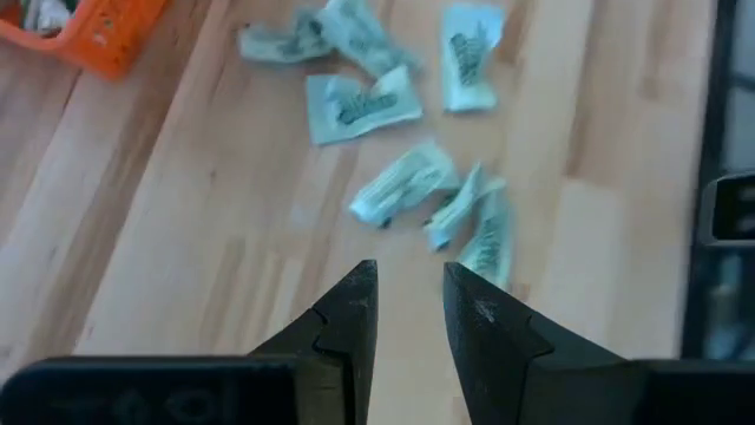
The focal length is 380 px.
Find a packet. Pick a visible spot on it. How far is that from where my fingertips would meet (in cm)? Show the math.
Where the fingertips would meet: pixel (416, 282), depth ≈ 11.0 cm
Packet: pixel (349, 111), depth ≈ 20.6 cm
Ahead = object depth - fingertip depth = 20.6 - 11.0 = 9.6 cm
Right of the fingertips ≈ -2.7 cm
Down from the fingertips ≈ -7.5 cm
Distance = √(ahead² + right² + down²) = √(9.6² + (-2.7)² + (-7.5)²) = 12.5 cm
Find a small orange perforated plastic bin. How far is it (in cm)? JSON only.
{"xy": [100, 39], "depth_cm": 15.8}
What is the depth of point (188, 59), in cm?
19.8
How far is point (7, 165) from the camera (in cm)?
17.5
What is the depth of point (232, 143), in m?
0.196
